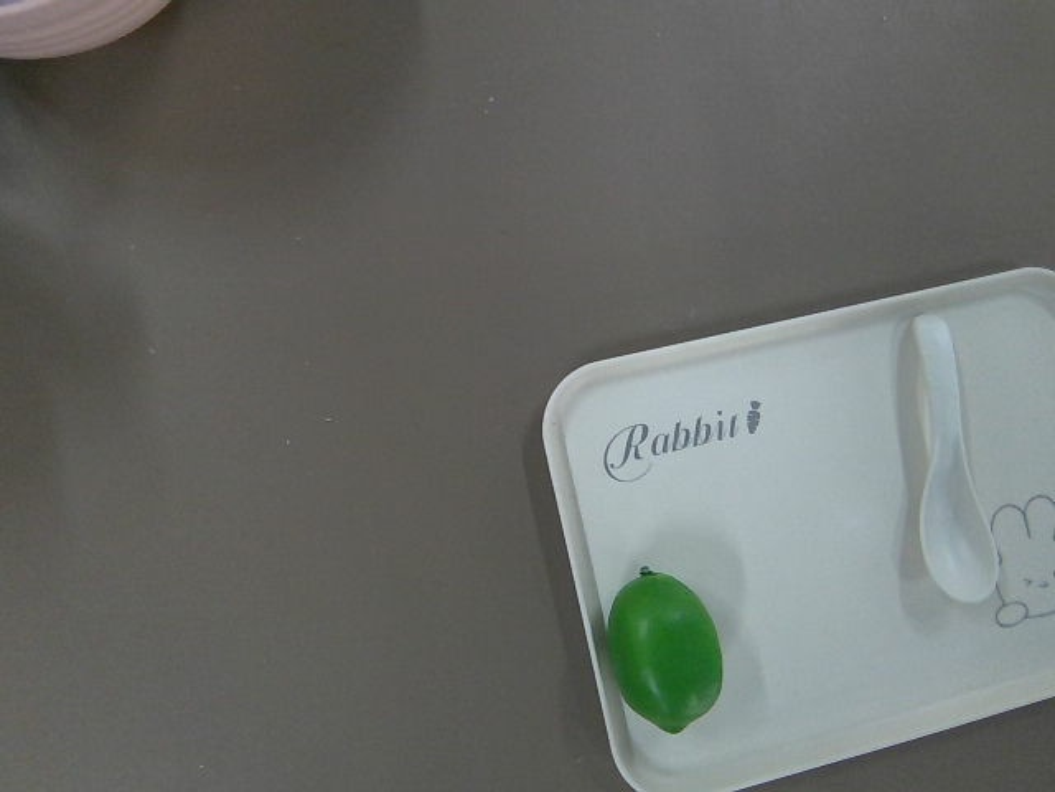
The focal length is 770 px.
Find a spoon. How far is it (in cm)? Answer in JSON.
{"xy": [958, 543], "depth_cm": 39.9}
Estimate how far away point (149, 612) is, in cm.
36.7
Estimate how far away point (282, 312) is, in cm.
38.2
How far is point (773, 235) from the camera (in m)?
0.41
